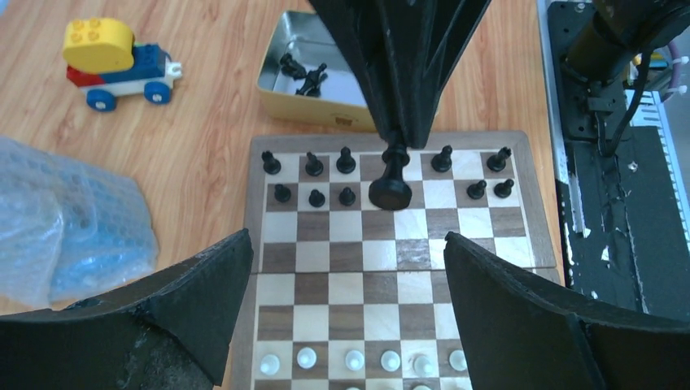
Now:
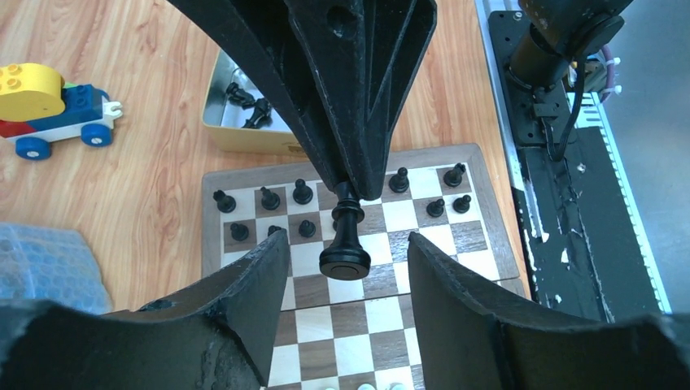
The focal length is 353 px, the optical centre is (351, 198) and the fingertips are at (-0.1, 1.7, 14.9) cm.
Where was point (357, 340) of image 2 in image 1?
[386, 309]
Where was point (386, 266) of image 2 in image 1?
[422, 242]
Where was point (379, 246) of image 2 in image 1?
[416, 222]
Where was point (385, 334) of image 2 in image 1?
[414, 306]
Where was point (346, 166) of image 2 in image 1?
[399, 116]
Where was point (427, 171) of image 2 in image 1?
[471, 154]
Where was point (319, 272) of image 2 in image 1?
[355, 239]
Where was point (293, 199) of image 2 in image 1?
[336, 168]
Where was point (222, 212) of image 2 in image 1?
[267, 173]
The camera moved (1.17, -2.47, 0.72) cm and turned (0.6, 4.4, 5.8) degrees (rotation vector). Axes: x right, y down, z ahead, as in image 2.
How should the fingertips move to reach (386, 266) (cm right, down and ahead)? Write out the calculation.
In image 1: (422, 242)
Lens distortion: small
Corrected for the turn = (422, 242) rotated by (-0.6, -4.4, -5.8) degrees = (398, 239)
Parallax in y = 239 − 266 = -27 px
Pixels from centre = 239 − 198 = 41 px
Depth = (focal length × move down − pixels from centre × move ahead) ÷ parallax = (353 × (-2.47) − 41 × 0.72) ÷ (-27) = (-871.91 − 29.52) ÷ (-27) = -901.43 ÷ (-27) = 33.4 cm
Right of the camera = (x − centre x) × depth ÷ focal length = (386 − 351) × 33.4 ÷ 353 = 3.3 cm
Down from the camera = (y − centre y) × depth ÷ focal length = (266 − 198) × 33.4 ÷ 353 = 6.4 cm
Offset = (right, down, depth) − fingertips = (3.3, 6.4, 33.4) − (-0.1, 1.7, 14.9) = (3.4, 4.7, 18.5) cm
Would closing now pinch that exact spot? no
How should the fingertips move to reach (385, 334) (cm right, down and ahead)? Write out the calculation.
In image 1: (414, 306)
Lens distortion: small
Corrected for the turn = (414, 306) rotated by (-0.6, -4.4, -5.8) degrees = (397, 303)
Parallax in y = 303 − 334 = -31 px
Pixels from centre = 303 − 198 = 105 px
Depth = (focal length × move down − pixels from centre × move ahead) ÷ parallax = (353 × (-2.47) − 105 × 0.72) ÷ (-31) = (-871.91 − 75.6) ÷ (-31) = -947.51 ÷ (-31) = 30.6 cm
Right of the camera = (x − centre x) × depth ÷ focal length = (385 − 351) × 30.6 ÷ 353 = 2.9 cm
Down from the camera = (y − centre y) × depth ÷ focal length = (334 − 198) × 30.6 ÷ 353 = 11.8 cm
Offset = (right, down, depth) − fingertips = (2.9, 11.8, 30.6) − (-0.1, 1.7, 14.9) = (3.0, 10.1, 15.7) cm
Would closing now pinch that exact spot? no
